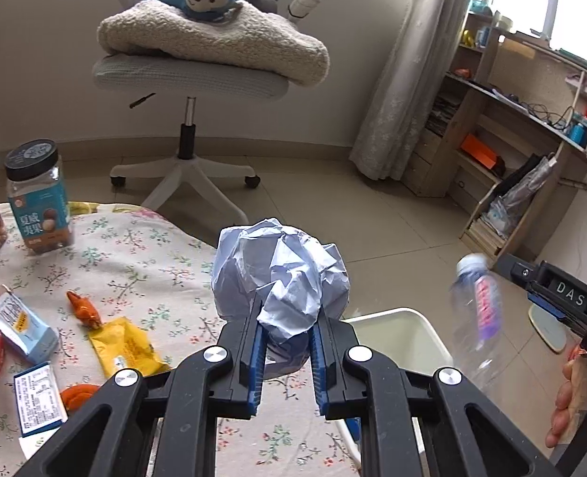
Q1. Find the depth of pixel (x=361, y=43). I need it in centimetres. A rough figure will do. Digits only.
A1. 120

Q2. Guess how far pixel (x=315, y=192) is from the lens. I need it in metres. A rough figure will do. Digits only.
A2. 1.25

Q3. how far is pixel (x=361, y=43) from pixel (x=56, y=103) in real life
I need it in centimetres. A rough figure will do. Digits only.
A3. 145

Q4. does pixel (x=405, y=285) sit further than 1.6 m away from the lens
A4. No

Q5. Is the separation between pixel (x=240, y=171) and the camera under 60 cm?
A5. No

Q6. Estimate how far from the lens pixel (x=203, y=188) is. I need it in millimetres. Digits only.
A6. 873

